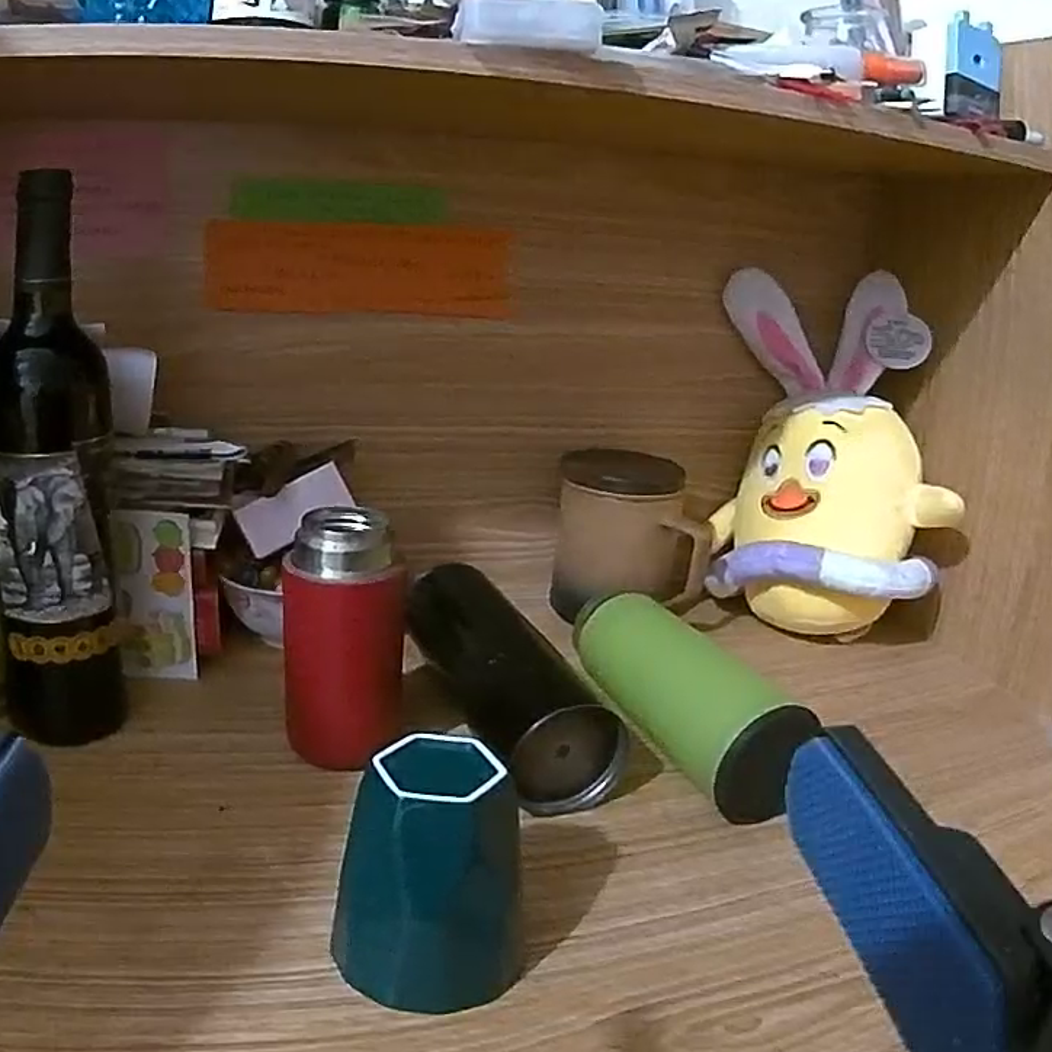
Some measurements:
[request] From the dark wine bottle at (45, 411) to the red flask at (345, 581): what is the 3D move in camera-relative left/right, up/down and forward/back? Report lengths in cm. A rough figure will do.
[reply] 14 cm right; 8 cm down; 2 cm forward
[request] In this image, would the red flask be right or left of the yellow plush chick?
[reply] left
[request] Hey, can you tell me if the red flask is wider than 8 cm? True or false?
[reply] false
